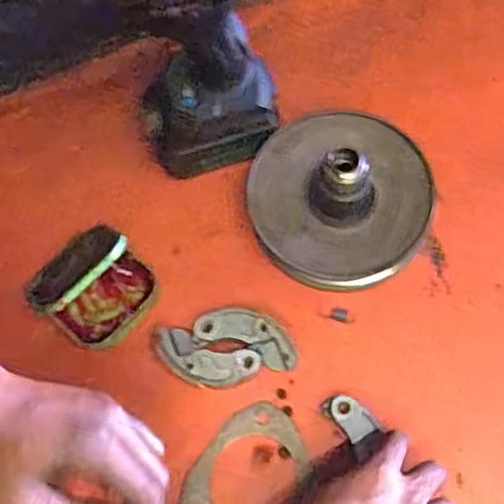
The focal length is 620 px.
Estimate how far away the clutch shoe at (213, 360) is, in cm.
49.8
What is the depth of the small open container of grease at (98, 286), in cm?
49.1
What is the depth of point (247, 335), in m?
0.501
